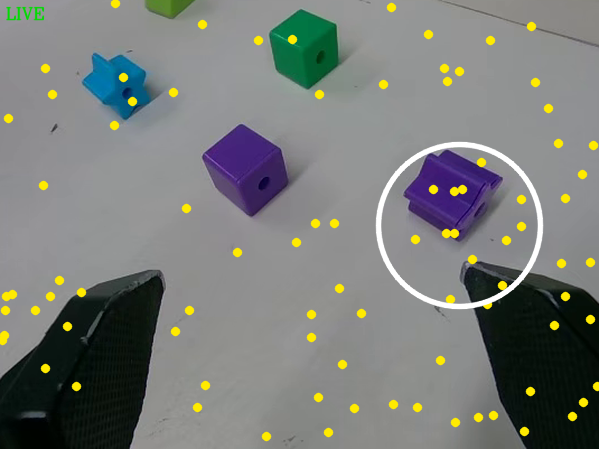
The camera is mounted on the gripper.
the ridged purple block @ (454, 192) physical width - 32 millimetres
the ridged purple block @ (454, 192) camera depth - 185 millimetres
